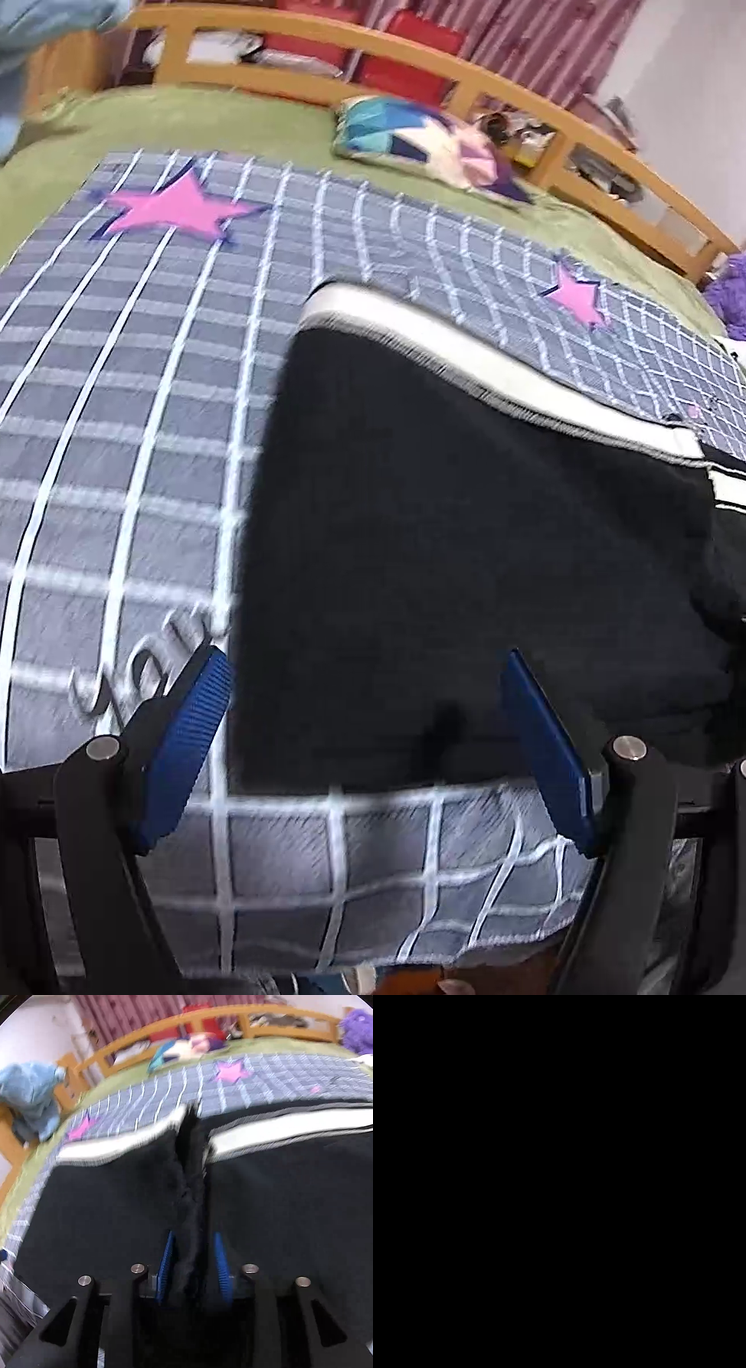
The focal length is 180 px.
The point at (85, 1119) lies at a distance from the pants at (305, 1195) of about 63.1 centimetres.
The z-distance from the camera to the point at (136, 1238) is 12.8 centimetres.
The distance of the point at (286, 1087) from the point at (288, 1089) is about 1.0 centimetres.
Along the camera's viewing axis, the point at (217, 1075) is 38.8 centimetres out.
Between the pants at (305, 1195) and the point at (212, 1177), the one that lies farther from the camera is the point at (212, 1177).
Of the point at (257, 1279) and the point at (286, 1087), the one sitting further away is the point at (286, 1087).
